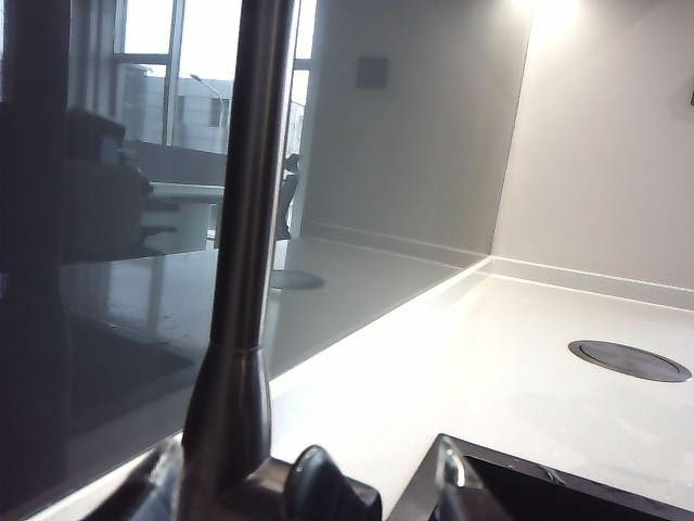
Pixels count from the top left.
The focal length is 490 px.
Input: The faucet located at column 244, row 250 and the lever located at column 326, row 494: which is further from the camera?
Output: The faucet
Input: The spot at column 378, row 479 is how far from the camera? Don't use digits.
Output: Thirty-eight centimetres
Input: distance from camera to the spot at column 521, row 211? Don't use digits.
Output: One hundred thirty centimetres
